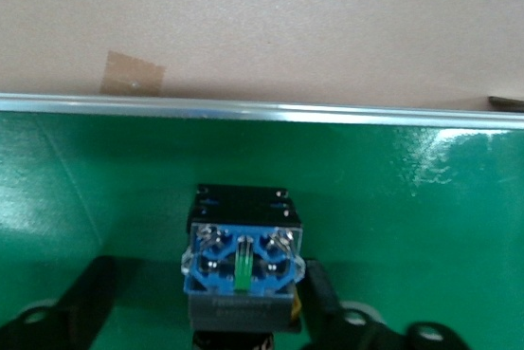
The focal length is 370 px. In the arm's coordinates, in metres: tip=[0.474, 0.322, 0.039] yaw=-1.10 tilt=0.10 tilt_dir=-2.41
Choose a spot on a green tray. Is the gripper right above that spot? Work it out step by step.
Green tray: at (419, 216)
Spot straight below the gripper: (211, 273)
Gap right in the image ≈ 0.091 m
Gap up in the image ≈ 0.027 m
Image right, in the arm's axes = (cos(yaw), sin(yaw)) = (cos(-1.10), sin(-1.10)) = (0.454, -0.891)
Image up, in the arm's axes = (-sin(yaw), cos(yaw)) = (0.891, 0.454)
Move = gap right × image right + gap up × image up = 0.091 × (0.454, -0.891) + 0.027 × (0.891, 0.454) = (0.065, -0.069) m
Target = tip + move = (0.474, 0.322) + (0.065, -0.069) = (0.539, 0.253) m
Length of the move = √(0.065² + (-0.069)²) = 0.095 m
Lined up (within 0.02 m)? 0.095 ≥ 0.02, so no
